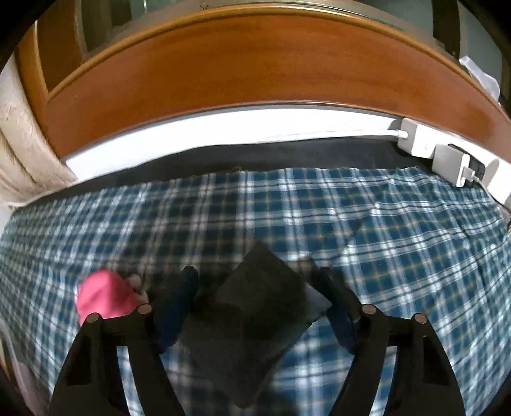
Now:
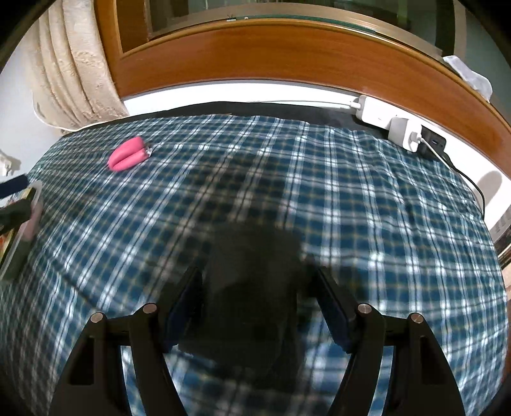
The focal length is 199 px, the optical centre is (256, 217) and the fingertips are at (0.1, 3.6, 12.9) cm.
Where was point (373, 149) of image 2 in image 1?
[435, 199]
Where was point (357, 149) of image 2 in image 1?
[424, 204]
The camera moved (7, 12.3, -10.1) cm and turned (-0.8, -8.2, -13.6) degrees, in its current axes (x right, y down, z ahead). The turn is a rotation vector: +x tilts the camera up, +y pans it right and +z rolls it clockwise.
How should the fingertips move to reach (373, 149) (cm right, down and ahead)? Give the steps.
Match in image 1: (435, 199)
Lens distortion: too large to triangulate
Depth by eye ≈ 23.1 cm
Right of the camera ≈ 16.2 cm
Down from the camera ≈ -9.4 cm
From the fingertips = (right, down, depth) - fingertips = (16.2, -9.4, 23.1) - (0.1, 3.6, 12.9) = (16.1, -13.0, 10.2) cm
Would the fingertips close on that exact spot? no
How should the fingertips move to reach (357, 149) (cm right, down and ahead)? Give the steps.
Match in image 1: (424, 204)
Lens distortion: too large to triangulate
Depth by eye ≈ 23.3 cm
Right of the camera ≈ 13.6 cm
Down from the camera ≈ -9.1 cm
From the fingertips = (right, down, depth) - fingertips = (13.6, -9.1, 23.3) - (0.1, 3.6, 12.9) = (13.5, -12.7, 10.4) cm
Would the fingertips close on that exact spot? no
